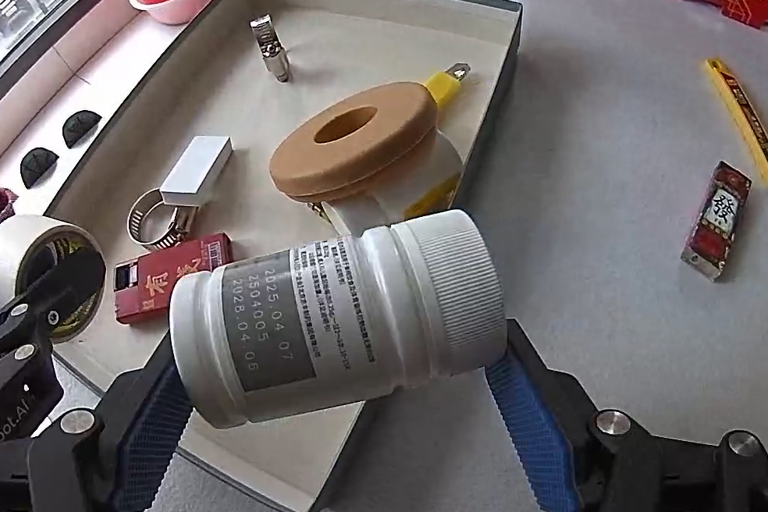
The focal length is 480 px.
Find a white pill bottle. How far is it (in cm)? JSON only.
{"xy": [347, 319], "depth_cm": 9.4}
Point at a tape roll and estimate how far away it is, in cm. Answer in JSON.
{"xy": [26, 245], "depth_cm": 14.8}
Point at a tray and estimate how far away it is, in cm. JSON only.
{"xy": [351, 33], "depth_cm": 31.3}
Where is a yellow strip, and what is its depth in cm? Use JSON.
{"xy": [741, 112], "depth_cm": 22.3}
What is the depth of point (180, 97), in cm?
31.1
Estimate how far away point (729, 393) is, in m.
0.16
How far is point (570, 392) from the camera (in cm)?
8.2
